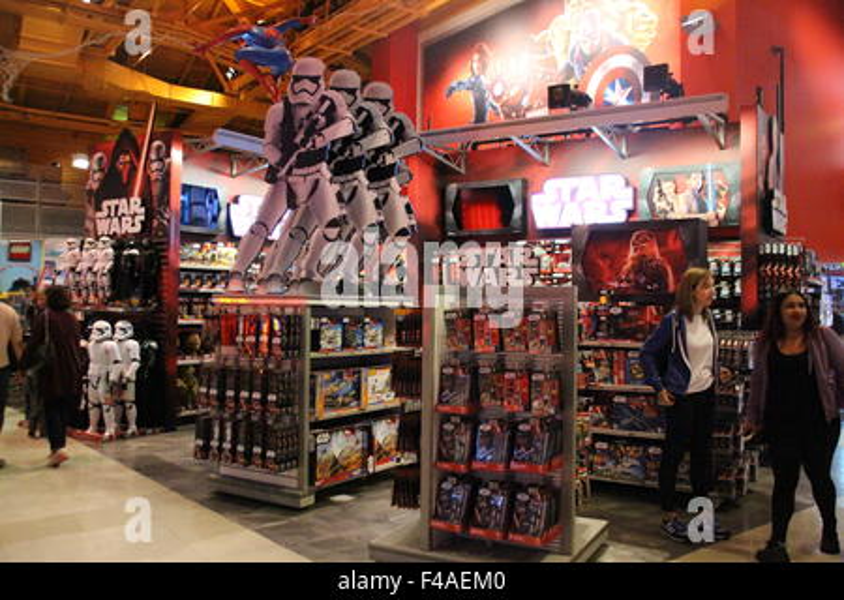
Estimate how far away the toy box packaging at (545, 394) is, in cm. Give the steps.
Edges: (543, 373), (543, 415)
Physical size ~ 21.2 cm
Apparent size = 415 - 373 = 42 px
Focal length ~ 710 px
Distance = focal length * physical size / apparent size = 710 * 21.2 / 42 = 358.4 cm
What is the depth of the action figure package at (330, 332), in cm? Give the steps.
Edges: (325, 318), (325, 351)
Physical size ~ 25.5 cm
Apparent size = 351 - 318 = 33 px
Distance = focal length * physical size / apparent size = 710 * 25.5 / 33 = 548.6 cm
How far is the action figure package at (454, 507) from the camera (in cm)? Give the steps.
Edges: (455, 475), (447, 531)
Physical size ~ 30.0 cm
Apparent size = sqrt((455 - 447)**2 + (531 - 475)**2) = 57 px
Distance = focal length * physical size / apparent size = 710 * 30.0 / 57 = 373.7 cm
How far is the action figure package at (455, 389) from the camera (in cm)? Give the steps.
Edges: (455, 364), (455, 413)
Physical size ~ 26.0 cm
Apparent size = 413 - 364 = 49 px
Distance = focal length * physical size / apparent size = 710 * 26.0 / 49 = 376.7 cm
